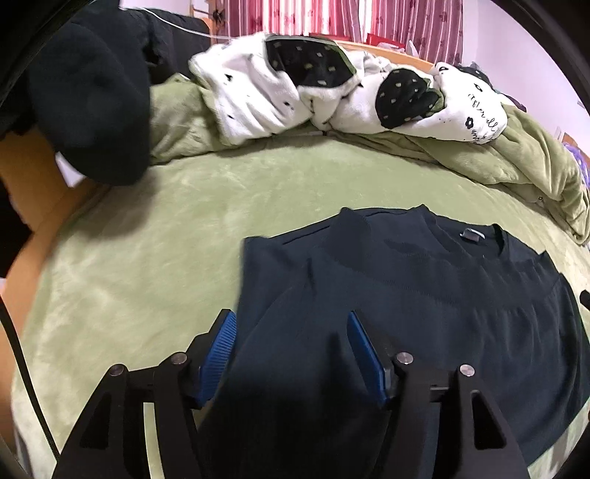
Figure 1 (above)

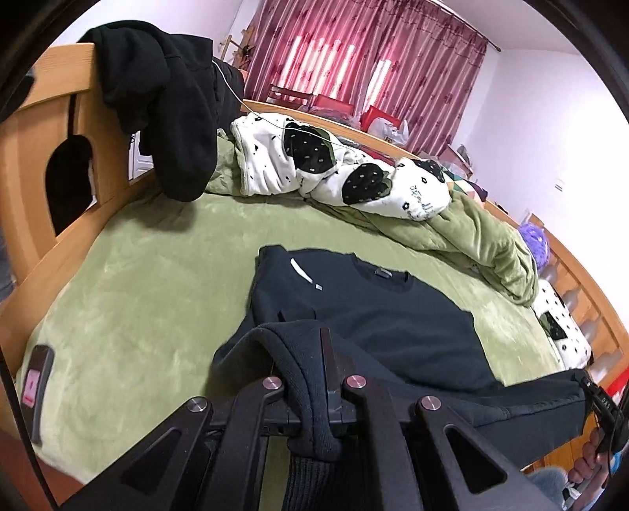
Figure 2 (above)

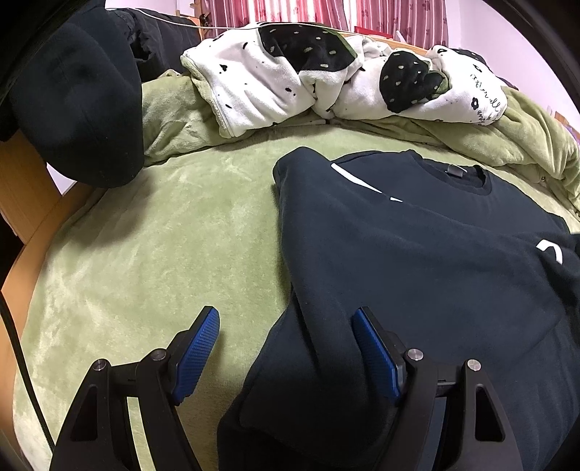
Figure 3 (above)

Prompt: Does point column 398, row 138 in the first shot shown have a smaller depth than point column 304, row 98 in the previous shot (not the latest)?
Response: Yes.

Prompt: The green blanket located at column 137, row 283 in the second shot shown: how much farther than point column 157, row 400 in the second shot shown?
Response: 11cm.

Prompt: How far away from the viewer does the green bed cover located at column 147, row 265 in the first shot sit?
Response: 22cm.

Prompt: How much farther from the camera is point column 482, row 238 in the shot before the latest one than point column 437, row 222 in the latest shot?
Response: 54cm.

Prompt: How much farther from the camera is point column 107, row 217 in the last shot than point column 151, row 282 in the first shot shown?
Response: 4cm.

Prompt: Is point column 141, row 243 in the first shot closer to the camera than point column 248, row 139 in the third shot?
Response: Yes.

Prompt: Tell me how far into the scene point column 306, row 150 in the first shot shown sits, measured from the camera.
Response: 39cm.

